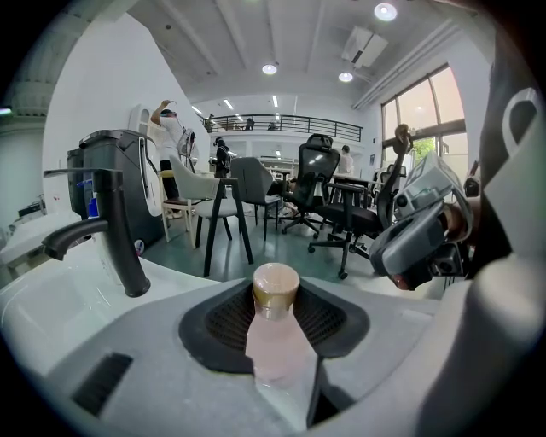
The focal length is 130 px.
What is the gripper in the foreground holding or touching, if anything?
It has a pale pinkish bottle with a gold-toned cap between its jaws.
Camera-to-grey chair located at <223, 184> range, in feet? Roughly is fine. Return JSON.
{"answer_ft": 2}
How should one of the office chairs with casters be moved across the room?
Roll it gently on its wheels.
The railed mezzanine located at <281, 125> from the grey chair located at <223, 184>, distance, in feet? Roughly is fine. Return JSON.
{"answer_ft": 20}
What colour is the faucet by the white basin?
Black
